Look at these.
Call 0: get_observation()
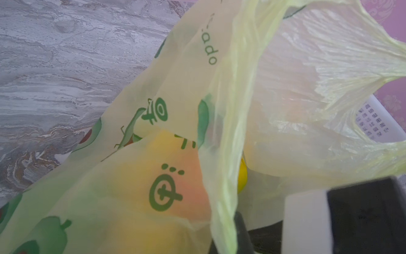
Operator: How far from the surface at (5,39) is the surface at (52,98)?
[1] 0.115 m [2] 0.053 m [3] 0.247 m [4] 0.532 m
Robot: [1]
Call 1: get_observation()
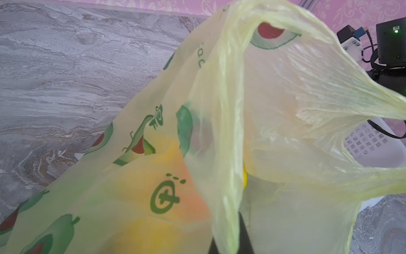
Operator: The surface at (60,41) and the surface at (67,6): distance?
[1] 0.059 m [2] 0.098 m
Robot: [2]
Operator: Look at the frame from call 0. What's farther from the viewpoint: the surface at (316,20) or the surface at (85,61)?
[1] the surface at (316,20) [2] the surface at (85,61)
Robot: [2]
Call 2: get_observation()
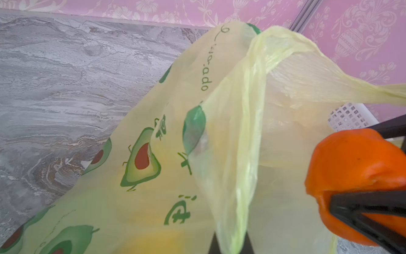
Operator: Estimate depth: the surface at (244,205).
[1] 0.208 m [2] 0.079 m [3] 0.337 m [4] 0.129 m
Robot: [2]
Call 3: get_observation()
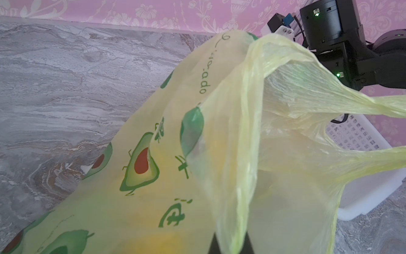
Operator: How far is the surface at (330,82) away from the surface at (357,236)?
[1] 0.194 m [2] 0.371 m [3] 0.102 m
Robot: [2]
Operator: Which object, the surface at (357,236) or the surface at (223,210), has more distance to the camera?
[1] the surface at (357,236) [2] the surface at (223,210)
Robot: [1]
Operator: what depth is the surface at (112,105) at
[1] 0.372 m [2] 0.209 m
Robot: [1]
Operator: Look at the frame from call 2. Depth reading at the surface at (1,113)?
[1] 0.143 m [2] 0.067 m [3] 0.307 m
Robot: [3]
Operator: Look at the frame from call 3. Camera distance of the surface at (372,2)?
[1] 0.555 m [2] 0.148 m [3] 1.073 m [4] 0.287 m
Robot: [1]
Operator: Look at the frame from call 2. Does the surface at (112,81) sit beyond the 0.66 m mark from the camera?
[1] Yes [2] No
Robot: [2]
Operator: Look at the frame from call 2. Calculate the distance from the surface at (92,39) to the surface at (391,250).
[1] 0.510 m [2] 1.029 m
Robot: [1]
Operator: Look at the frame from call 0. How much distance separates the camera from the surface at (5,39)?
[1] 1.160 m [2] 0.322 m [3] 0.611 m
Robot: [2]
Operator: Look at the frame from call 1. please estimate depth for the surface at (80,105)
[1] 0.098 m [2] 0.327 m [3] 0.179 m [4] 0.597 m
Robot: [2]
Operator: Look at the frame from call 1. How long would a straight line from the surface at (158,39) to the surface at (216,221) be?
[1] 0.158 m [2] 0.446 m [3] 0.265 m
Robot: [2]
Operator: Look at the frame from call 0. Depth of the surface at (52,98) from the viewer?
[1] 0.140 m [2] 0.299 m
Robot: [2]
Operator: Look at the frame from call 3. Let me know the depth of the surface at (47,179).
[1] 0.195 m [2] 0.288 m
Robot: [2]
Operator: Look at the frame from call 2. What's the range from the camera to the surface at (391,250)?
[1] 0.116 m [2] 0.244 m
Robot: [1]
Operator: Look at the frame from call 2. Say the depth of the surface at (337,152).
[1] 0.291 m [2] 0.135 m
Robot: [2]
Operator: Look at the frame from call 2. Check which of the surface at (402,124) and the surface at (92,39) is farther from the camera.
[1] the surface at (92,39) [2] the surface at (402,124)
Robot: [1]
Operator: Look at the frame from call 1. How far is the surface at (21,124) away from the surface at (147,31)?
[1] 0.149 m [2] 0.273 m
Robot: [2]
